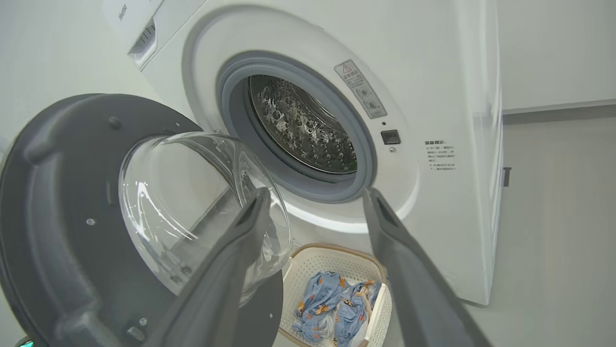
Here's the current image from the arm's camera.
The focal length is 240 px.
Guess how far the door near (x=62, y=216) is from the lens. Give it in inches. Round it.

About 8 inches from the camera.

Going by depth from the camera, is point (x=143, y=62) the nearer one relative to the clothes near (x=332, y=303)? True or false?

True

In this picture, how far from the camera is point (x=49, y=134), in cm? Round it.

Around 21 centimeters.

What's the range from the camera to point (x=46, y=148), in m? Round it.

Looks like 0.21 meters.

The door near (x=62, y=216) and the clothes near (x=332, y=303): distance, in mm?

About 560 millimeters apart.

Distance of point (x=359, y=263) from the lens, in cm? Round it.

Depth: 58 centimeters.

